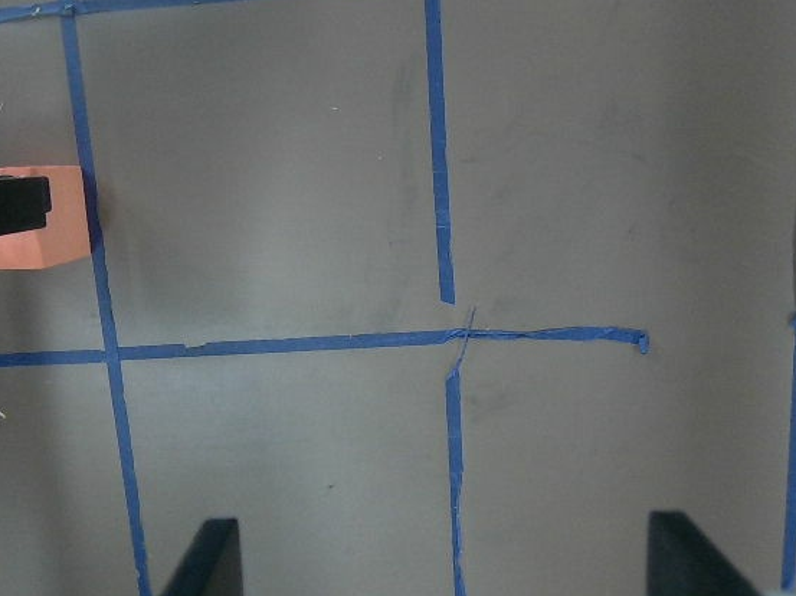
tool-frame move to the orange block - 8.9 inches to the left, 2.3 inches up, 10.9 inches forward
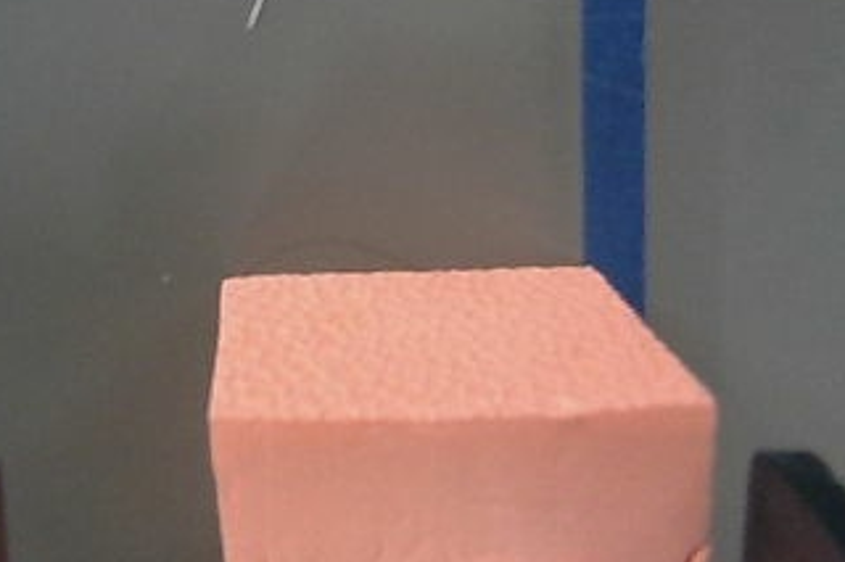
tool-frame move to the orange block - 0.4 inches to the right, 0.5 inches up, 0.7 inches back
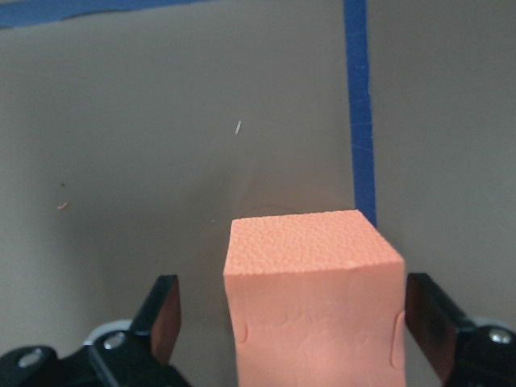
tool-frame move to the orange block - 0.2 inches to the right, 0.7 inches up, 1.4 inches back
